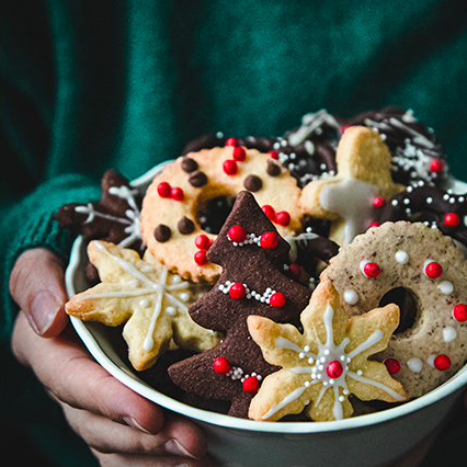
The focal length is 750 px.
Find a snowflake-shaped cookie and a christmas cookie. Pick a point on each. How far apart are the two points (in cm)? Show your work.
Snowflake-shaped cookie: at (323, 360), depth ≈ 25.4 cm
Christmas cookie: at (237, 303), depth ≈ 26.4 cm
Gap across the image ≈ 3.5 cm
Depth gap = 26.4 - 25.4 = 1.0 cm
Straight-line distance = √(gap across the image² + depth gap²) = √(3.5² + 1.0²) = 3.6 cm
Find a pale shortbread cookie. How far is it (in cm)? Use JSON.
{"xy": [429, 292], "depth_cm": 28.1}
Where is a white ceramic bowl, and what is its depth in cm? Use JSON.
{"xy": [316, 439], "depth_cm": 25.1}
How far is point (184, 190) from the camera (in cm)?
31.7
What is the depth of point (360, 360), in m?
0.26
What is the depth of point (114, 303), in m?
0.28
